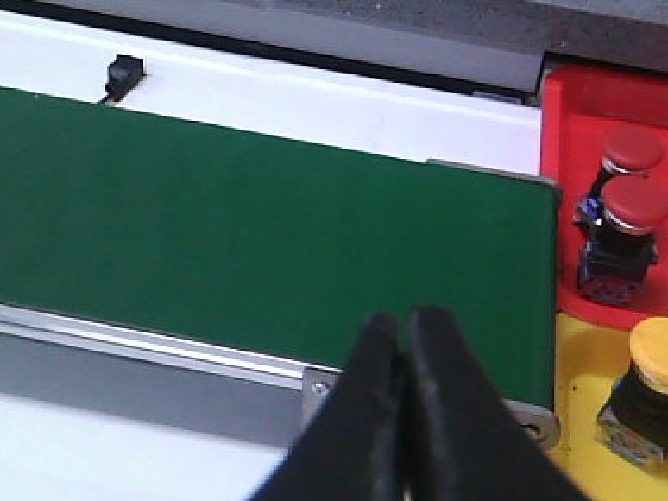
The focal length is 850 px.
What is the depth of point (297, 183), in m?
0.46
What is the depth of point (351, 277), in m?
0.42
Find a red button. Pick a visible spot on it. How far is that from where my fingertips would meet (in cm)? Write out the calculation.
Where the fingertips would meet: pixel (422, 379), depth ≈ 11.7 cm
Red button: pixel (630, 147), depth ≈ 50.9 cm
Ahead = object depth - fingertip depth = 50.9 - 11.7 = 39.2 cm
Right of the fingertips ≈ 13.5 cm
Down from the fingertips ≈ -3.1 cm
Total distance = √(ahead² + right² + down²) = √(39.2² + 13.5² + (-3.1)²) = 41.6 cm
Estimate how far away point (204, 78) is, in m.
0.65
